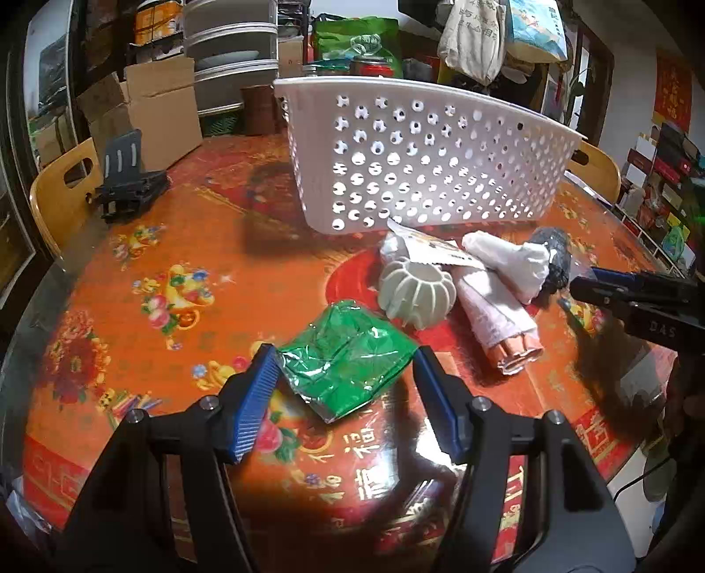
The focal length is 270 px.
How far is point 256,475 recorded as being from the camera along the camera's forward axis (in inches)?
3.74

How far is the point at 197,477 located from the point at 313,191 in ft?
0.574

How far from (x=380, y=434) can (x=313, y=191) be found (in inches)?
6.13

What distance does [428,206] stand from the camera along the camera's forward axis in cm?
20.2

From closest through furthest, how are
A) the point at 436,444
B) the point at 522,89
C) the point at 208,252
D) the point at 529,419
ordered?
the point at 529,419 < the point at 436,444 < the point at 208,252 < the point at 522,89

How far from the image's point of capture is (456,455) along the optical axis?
0.061m

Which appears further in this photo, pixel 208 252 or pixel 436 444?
pixel 208 252

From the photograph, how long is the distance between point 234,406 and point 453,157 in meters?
0.192

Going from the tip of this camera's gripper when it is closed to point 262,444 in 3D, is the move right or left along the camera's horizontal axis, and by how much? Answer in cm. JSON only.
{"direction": "left", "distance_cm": 3.9}

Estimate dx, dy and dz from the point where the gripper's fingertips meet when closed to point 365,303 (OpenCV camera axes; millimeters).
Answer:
(13, -20, 42)

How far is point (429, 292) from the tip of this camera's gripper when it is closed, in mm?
51

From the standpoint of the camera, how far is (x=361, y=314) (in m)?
0.133

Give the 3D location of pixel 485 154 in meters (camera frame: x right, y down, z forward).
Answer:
(0.105, -0.094, 0.168)

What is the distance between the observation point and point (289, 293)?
177 millimetres

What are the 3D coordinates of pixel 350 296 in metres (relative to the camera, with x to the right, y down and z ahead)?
(0.004, 0.011, 0.176)

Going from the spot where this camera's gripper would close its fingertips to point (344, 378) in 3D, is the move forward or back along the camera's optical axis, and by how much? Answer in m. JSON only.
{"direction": "back", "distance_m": 0.022}

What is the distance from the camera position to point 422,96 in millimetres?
131

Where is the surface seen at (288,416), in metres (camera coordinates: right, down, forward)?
(-0.028, 0.066, 0.118)

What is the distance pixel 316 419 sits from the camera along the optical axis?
4.65 inches

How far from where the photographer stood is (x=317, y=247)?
213 millimetres

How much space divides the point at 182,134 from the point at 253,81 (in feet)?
0.723

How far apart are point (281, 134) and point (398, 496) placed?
57.2 centimetres

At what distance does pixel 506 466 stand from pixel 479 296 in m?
0.111

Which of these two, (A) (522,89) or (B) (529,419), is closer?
(B) (529,419)

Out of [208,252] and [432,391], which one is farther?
[208,252]

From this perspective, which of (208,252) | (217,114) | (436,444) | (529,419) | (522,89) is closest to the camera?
(529,419)

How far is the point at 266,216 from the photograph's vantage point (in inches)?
9.66
